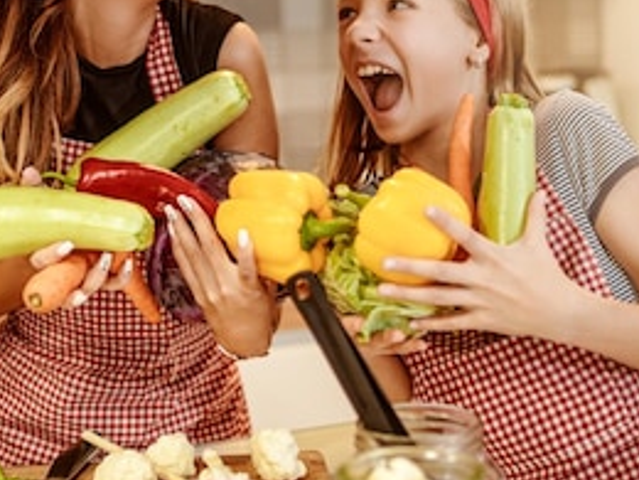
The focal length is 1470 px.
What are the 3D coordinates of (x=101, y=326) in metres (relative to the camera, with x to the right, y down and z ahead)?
(-0.27, 0.11, 1.86)

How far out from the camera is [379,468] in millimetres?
1077

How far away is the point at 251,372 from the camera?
133 inches

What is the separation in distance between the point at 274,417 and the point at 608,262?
6.32ft

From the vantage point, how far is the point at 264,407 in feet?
11.1

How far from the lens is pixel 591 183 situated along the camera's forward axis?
1.55 metres

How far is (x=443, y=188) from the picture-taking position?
125 centimetres

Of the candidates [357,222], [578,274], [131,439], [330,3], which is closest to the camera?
[357,222]

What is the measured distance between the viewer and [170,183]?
142cm

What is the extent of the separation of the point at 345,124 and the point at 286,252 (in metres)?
0.42

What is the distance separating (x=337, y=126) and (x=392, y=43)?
0.18 m

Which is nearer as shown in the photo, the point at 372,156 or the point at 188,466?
the point at 188,466

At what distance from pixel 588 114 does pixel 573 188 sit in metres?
0.08

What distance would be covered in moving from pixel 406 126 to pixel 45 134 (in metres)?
0.50

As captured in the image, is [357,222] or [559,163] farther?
[559,163]

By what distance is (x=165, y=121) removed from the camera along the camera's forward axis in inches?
58.1

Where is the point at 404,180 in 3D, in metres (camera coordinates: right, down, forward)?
(0.07, -0.05, 1.24)

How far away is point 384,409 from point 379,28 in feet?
1.77

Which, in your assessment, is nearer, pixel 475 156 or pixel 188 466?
pixel 188 466

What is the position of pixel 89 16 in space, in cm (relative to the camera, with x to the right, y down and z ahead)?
(-30, -29, 191)

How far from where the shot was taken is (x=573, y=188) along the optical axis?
1.57m

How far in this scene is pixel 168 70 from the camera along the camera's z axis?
1931mm

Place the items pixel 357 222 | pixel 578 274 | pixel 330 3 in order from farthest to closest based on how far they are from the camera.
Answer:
pixel 330 3 → pixel 578 274 → pixel 357 222
